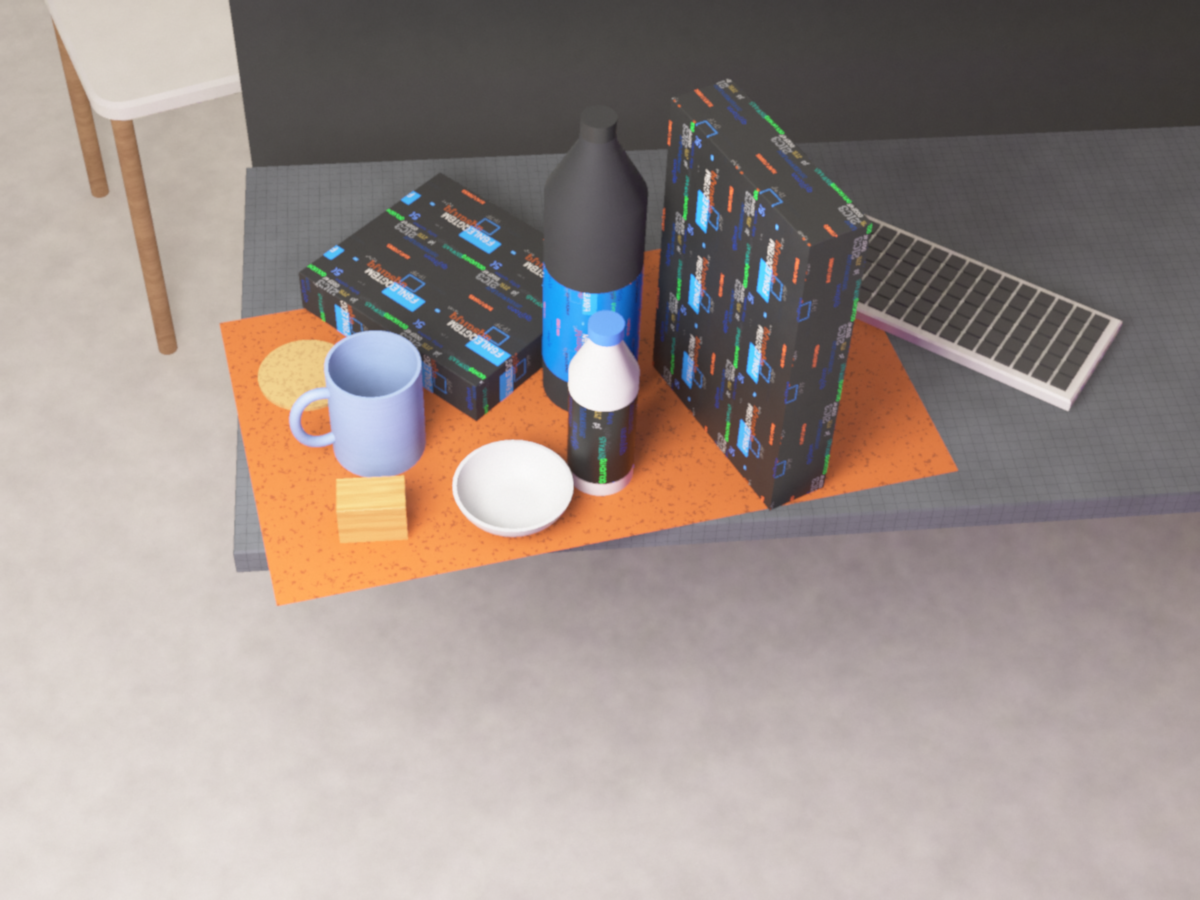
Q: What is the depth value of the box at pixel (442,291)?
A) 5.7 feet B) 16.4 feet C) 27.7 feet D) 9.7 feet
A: A
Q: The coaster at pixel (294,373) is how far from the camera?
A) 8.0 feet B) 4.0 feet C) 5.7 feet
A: C
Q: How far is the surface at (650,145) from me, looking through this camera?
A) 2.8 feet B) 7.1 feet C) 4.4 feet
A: B
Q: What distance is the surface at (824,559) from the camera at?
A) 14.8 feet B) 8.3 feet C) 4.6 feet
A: B
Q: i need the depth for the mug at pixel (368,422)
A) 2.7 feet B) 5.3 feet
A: B
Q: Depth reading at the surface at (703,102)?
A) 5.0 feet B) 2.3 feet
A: A
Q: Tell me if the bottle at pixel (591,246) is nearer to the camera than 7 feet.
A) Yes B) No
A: A
